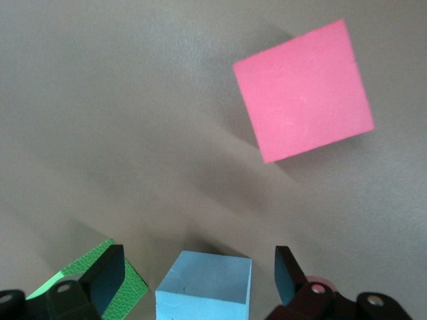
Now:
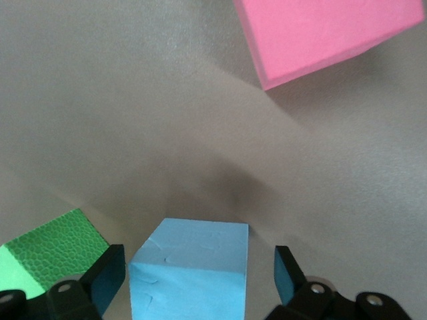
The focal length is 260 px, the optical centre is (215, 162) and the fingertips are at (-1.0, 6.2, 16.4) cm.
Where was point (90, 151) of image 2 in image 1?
[123, 192]
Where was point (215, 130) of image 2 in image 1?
[225, 181]
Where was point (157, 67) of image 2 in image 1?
[180, 130]
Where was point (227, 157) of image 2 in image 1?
[235, 203]
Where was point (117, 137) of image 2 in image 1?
[145, 183]
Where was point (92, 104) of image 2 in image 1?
[126, 156]
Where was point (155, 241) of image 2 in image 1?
[175, 272]
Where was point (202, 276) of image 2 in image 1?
[213, 305]
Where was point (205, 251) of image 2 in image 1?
[215, 282]
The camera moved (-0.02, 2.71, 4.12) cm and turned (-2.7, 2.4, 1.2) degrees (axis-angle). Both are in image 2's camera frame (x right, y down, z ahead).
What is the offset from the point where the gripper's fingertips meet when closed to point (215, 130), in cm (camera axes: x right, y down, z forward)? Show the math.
In image 1: (225, 181)
Lens distortion: small
Corrected for the turn = (225, 181) rotated by (2.7, -2.4, -1.2) degrees = (214, 169)
Parallax in y = 169 - 130 = 39 px
Pixels from centre = 169 - 162 = 7 px
Depth = (focal length * move down - pixels from centre * move ahead) / parallax = (260 * 2.71 - 7 * 4.12) / 39 = (704.6 - 28.84) / 39 = 675.76 / 39 = 17.3 cm
Right of the camera = (x - centre x) * depth / focal length = (215 - 215) * 17.3 / 260 = 0.0 cm
Down from the camera = (y - centre y) * depth / focal length = (130 - 162) * 17.3 / 260 = -2.1 cm
Offset = (right, down, depth) - fingertips = (0.0, -2.1, 17.3) - (-1.0, 6.2, 16.4) = (1.0, -8.3, 0.9) cm
Would the fingertips close on that exact spot? no
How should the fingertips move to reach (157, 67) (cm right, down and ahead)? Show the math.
In image 1: (180, 130)
Lens distortion: small
Corrected for the turn = (180, 130) rotated by (2.7, -2.4, -1.2) degrees = (168, 118)
Parallax in y = 118 - 67 = 51 px
Pixels from centre = 118 - 162 = -44 px
Depth = (focal length * move down - pixels from centre * move ahead) / parallax = (260 * 2.71 - (-44) * 4.12) / 51 = (704.6 - (-181.28)) / 51 = 885.88 / 51 = 17.4 cm
Right of the camera = (x - centre x) * depth / focal length = (157 - 215) * 17.4 / 260 = -3.9 cm
Down from the camera = (y - centre y) * depth / focal length = (67 - 162) * 17.4 / 260 = -6.4 cm
Offset = (right, down, depth) - fingertips = (-3.9, -6.4, 17.4) - (-1.0, 6.2, 16.4) = (-2.9, -12.6, 1.0) cm
Would the fingertips close on that exact spot? no
